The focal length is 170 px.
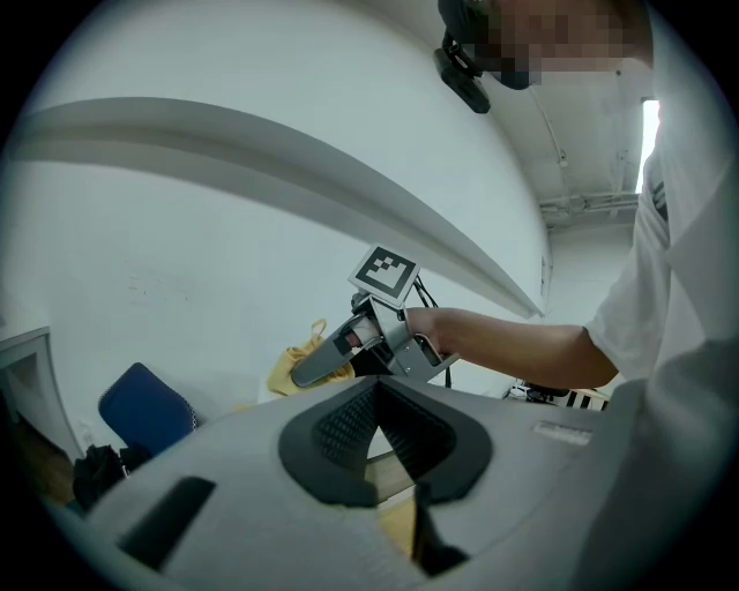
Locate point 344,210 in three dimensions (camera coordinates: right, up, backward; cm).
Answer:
(-9.3, 29.3, -56.5)

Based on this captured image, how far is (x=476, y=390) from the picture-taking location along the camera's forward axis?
4.012 ft

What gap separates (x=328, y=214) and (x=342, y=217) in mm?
50

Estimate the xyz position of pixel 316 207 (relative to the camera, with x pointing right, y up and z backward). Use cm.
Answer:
(-17.7, 28.4, -51.5)

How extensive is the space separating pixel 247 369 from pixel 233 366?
0.043m

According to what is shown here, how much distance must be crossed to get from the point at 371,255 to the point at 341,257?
39.9cm

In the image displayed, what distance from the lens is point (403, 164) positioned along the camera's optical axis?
47.5cm

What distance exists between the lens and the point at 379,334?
0.603ft

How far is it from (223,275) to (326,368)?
17.47 inches

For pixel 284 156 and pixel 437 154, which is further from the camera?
pixel 437 154

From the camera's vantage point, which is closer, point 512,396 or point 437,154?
point 437,154

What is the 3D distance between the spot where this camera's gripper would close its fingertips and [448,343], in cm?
12.6

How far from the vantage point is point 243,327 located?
16.99 inches

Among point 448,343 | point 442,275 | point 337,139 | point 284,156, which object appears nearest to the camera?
point 448,343

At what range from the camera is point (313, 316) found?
1.775 feet

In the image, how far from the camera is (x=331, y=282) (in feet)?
1.852

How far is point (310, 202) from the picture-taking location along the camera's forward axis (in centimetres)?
50.1

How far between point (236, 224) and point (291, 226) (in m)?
0.161

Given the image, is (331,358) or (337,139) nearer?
(331,358)

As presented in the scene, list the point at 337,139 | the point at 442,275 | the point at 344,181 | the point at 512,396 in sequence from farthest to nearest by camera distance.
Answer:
the point at 512,396 > the point at 442,275 > the point at 344,181 > the point at 337,139

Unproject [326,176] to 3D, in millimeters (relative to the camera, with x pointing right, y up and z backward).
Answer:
(-147, 387, -492)

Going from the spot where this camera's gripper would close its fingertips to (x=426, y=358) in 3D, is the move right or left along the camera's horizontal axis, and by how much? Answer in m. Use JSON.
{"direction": "right", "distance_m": 0.052}

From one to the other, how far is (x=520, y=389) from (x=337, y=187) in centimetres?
279.2

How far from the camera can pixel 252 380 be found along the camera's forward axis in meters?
0.448

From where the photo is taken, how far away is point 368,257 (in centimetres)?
19.6

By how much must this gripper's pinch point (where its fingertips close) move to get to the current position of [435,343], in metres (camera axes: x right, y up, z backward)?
(0.070, -0.006, -0.092)

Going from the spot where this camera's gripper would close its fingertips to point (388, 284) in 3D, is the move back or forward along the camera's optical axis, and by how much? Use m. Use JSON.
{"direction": "forward", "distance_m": 0.073}
